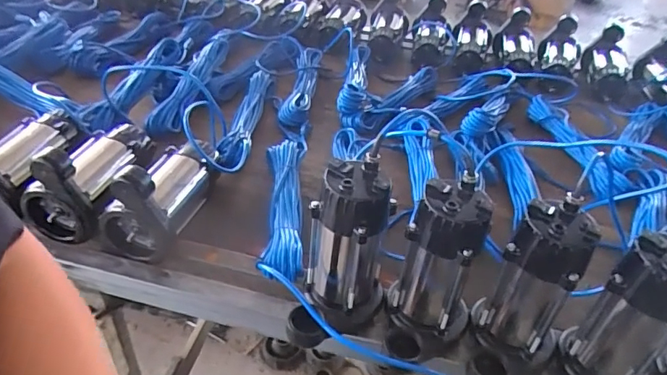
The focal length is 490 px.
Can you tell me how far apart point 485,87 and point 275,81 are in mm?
513

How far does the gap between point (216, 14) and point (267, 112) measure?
18.02 inches

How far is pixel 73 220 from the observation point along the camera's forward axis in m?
0.770

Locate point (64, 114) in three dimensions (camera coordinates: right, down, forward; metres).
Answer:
(-0.525, -0.142, 0.956)

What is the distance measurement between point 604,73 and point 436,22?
45.2cm

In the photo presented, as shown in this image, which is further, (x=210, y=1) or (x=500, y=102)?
(x=210, y=1)

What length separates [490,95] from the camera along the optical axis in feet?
3.830

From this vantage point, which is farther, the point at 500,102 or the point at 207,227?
the point at 500,102

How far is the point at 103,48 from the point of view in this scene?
118.9cm

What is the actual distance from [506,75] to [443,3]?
0.320m

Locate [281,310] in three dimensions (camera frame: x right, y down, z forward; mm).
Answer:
(-76, 181, 721)

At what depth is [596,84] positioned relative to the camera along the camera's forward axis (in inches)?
48.49

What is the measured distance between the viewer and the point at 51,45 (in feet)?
3.981

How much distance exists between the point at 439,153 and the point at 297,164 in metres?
0.303

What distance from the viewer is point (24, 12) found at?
1.320 m

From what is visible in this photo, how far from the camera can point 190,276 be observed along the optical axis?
2.474ft

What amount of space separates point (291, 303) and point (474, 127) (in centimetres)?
57.3

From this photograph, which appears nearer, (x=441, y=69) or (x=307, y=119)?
(x=307, y=119)

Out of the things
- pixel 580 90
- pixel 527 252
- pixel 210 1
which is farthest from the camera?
pixel 210 1

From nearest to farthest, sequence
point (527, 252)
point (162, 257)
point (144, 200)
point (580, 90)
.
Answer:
point (527, 252) < point (144, 200) < point (162, 257) < point (580, 90)

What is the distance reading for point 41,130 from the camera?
874 mm

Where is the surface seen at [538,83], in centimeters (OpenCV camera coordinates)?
(53.3, -27.0, 127.6)

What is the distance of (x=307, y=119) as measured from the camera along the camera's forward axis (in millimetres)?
1092
